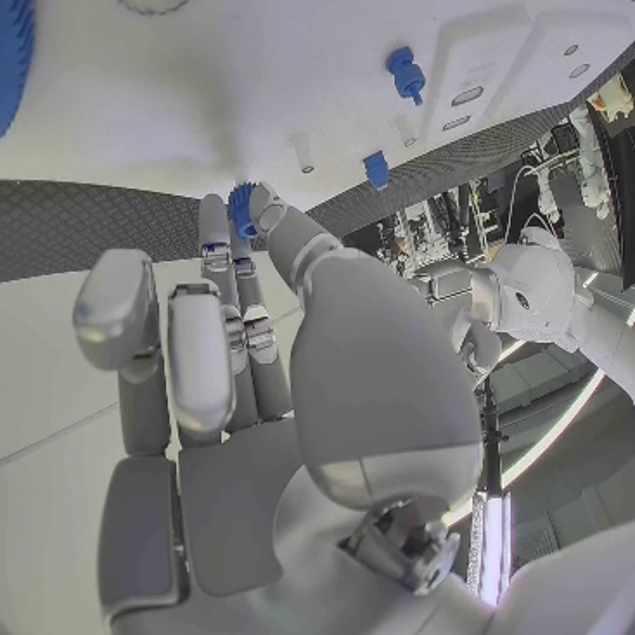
Estimate depth: pixel (341,64). In cm, please. -> Approximately 7.7 cm.
Estimate depth: pixel (464,125). In cm, please. -> Approximately 15.4 cm.
Estimate depth: pixel (187,222). In cm, please. -> Approximately 17.8 cm.
Estimate depth: pixel (336,21). In cm, please. -> Approximately 5.5 cm.
Estimate depth: pixel (158,232). In cm, please. -> Approximately 16.7 cm.
Estimate depth: pixel (275,175). In cm, please. -> Approximately 16.2 cm.
